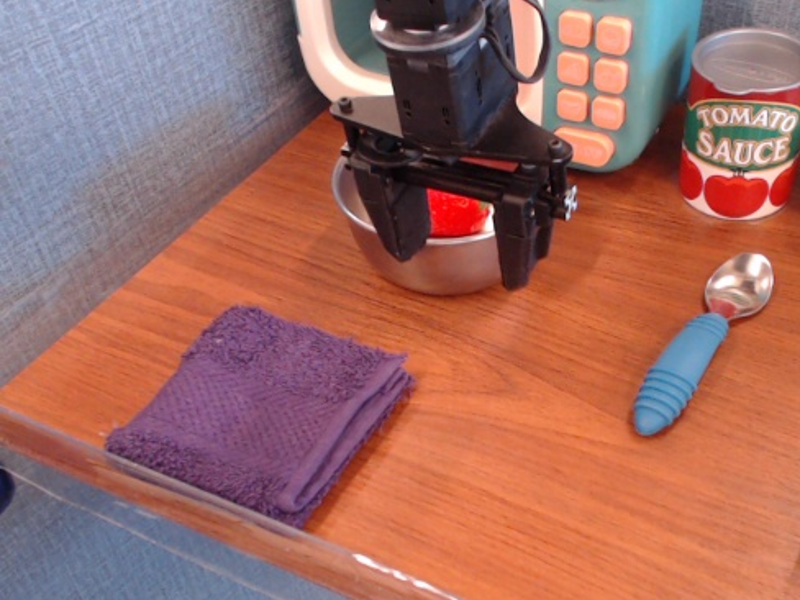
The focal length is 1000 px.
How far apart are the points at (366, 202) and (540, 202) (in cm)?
7.8
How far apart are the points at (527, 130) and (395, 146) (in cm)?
6.3
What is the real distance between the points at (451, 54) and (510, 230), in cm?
7.0
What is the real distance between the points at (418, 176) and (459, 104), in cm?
4.9
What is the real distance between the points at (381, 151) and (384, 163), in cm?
0.5
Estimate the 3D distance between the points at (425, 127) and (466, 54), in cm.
3.2
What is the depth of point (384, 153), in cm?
39.8
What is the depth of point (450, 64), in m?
0.34
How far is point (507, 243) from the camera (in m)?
0.39
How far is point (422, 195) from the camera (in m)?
0.43
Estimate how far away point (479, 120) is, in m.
0.37
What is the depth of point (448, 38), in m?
0.33
